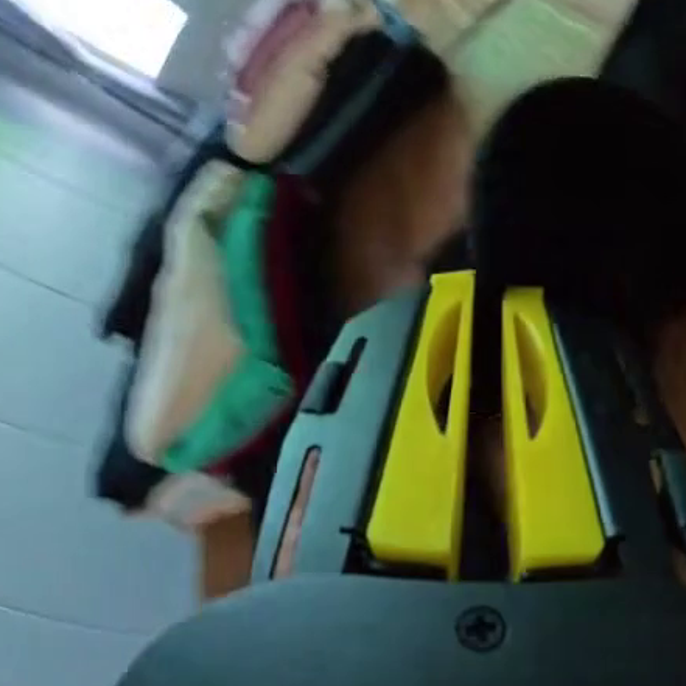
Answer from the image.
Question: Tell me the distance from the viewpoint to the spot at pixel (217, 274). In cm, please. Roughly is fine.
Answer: 51 cm

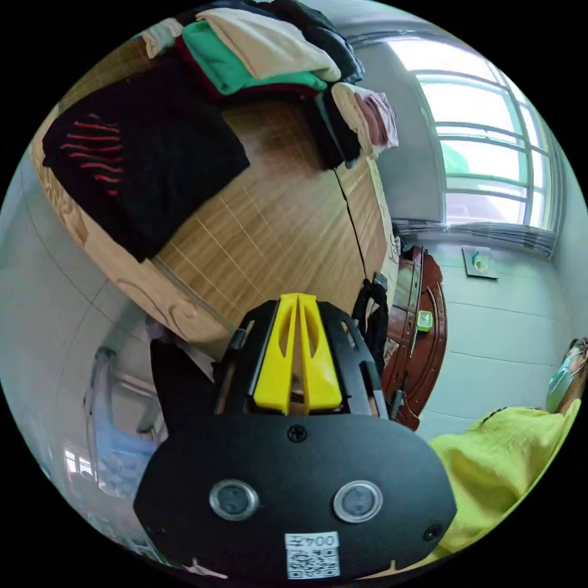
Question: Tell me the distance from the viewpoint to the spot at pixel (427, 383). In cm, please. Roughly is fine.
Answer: 104 cm

